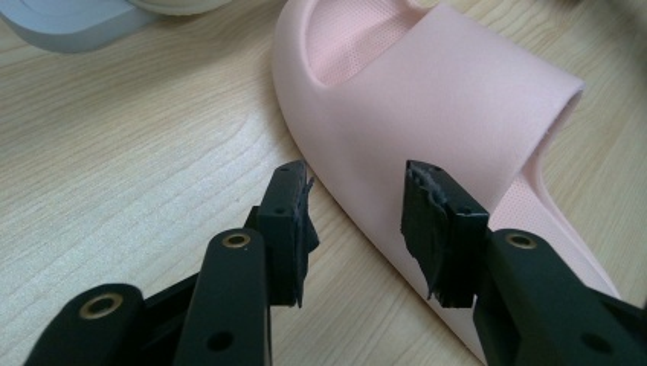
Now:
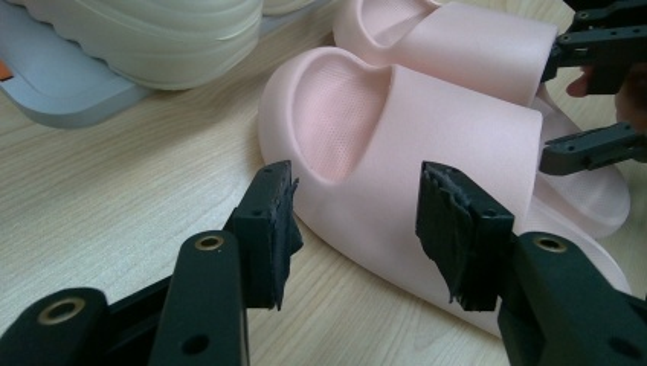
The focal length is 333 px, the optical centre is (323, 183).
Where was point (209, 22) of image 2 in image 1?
out of view
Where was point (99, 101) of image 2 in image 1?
[97, 23]
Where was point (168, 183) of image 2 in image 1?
[171, 118]
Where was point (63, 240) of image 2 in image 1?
[60, 169]
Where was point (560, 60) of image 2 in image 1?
moved
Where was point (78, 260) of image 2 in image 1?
[76, 190]
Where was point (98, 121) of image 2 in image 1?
[96, 46]
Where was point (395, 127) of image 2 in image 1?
[420, 63]
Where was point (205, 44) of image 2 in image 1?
out of view
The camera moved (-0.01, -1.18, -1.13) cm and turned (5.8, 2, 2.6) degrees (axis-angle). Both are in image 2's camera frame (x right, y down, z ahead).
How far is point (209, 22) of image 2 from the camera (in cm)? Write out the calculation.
In image 1: out of view, so can't triangulate
Depth ~ 14.4 cm
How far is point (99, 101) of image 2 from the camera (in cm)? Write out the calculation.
In image 1: (97, 23)
Lens distortion: small
Without the rotation = (97, 23) rotated by (-5.8, -2, -2.6) degrees = (83, 70)
Shift in y = 70 - 101 = -31 px
Pixels from centre = 70 - 183 = -113 px
Depth = (focal length * move down - pixels from centre * move ahead) / shift = (333 * (-1.18) - (-113) * (-1.13)) / (-31) = (-392.94 - 127.69) / (-31) = -520.63 / (-31) = 16.8 cm
